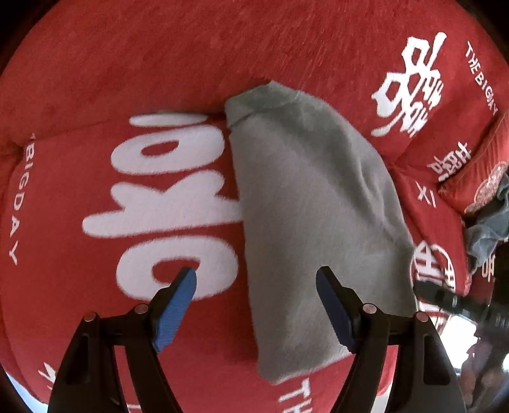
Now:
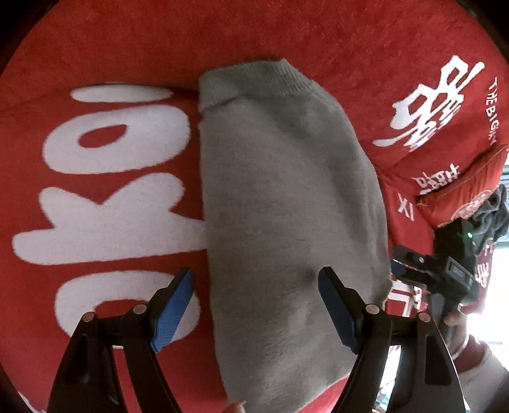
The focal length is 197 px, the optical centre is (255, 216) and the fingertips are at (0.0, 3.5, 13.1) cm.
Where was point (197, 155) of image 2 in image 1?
[231, 157]
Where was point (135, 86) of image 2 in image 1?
[180, 113]
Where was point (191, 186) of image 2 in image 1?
[229, 178]
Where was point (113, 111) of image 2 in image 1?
[166, 131]
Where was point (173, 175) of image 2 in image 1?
[216, 171]
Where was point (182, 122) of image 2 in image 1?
[218, 136]
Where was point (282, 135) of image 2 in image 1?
[287, 135]
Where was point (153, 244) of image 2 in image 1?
[203, 218]
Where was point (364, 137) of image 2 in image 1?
[362, 129]
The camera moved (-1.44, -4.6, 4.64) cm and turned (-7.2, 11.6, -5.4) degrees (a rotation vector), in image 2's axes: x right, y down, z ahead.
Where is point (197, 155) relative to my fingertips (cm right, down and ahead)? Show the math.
Same point in image 1: (231, 157)
Lens distortion: small
Corrected for the turn = (231, 157) rotated by (7.2, -11.6, 5.4) degrees = (194, 121)
Parallax in y = 121 - 155 = -34 px
Pixels from centre = 121 - 216 = -95 px
Depth = (focal length * move down - pixels from centre * move ahead) / parallax = (197 * (-4.6) - (-95) * 4.64) / (-34) = (-906.2 - (-440.8)) / (-34) = -465.4 / (-34) = 13.7 cm
Right of the camera ~ -4.3 cm
Down from the camera ~ -4.5 cm
Offset = (right, down, depth) - fingertips = (-4.3, -4.5, 13.7) - (0.0, 3.5, 13.1) = (-4.3, -8.0, 0.6) cm
Between the fingers? no
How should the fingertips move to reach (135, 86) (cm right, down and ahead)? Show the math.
Same point in image 1: (180, 113)
Lens distortion: too large to triangulate
Depth by eye ~ 12.0 cm
Right of the camera ~ -10.6 cm
Down from the camera ~ -11.4 cm
Offset = (right, down, depth) - fingertips = (-10.6, -11.4, 12.0) - (0.0, 3.5, 13.1) = (-10.6, -14.9, -1.1) cm
Between the fingers? no
